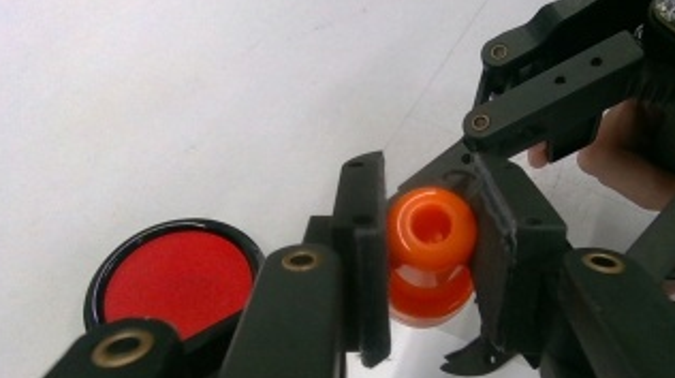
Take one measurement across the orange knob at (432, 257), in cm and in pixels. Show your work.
Physical size ~ 3.3 cm
Edge pixels: (432, 189), (432, 325)
Size in pixels = 325 - 189 = 136 px
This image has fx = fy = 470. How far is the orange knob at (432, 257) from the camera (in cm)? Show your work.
Distance = focal length * physical size / size in pixels = 470 * 3.3 / 136 = 11.4 cm
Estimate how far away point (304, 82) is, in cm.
27.4
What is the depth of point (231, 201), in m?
0.22
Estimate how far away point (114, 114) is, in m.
0.24
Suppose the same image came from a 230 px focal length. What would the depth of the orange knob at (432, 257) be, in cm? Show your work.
Distance = focal length * physical size / size in pixels = 230 * 3.3 / 136 = 5.6 cm
